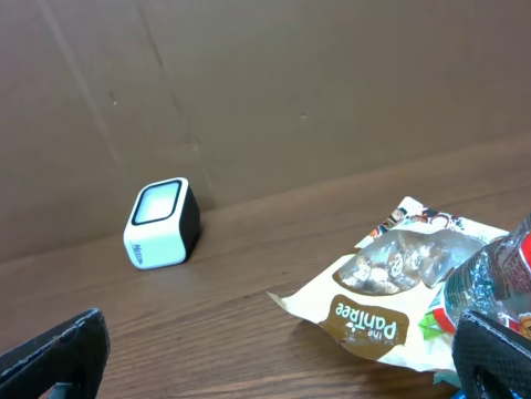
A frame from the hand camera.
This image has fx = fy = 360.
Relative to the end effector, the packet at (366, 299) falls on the right.
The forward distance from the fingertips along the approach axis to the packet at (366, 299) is 0.170 meters.
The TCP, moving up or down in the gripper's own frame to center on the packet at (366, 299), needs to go 0.134 meters down.
